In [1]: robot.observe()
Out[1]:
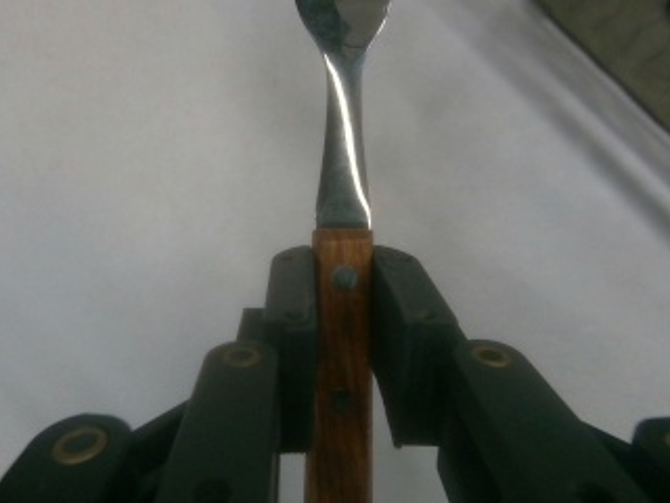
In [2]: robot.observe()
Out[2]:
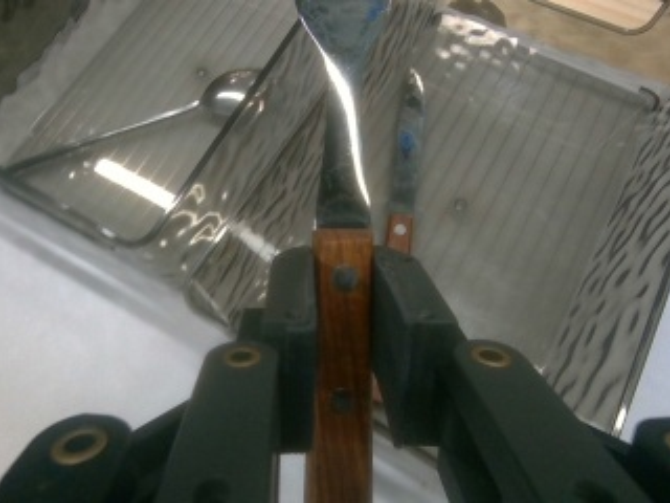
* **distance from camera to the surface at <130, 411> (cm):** 22.0
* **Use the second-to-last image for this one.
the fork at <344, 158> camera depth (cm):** 9.0
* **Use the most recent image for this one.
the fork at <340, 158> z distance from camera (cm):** 9.0
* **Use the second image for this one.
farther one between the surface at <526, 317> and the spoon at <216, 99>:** spoon at <216, 99>
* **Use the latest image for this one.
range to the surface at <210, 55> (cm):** 29.4
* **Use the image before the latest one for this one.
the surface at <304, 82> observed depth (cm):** 15.5
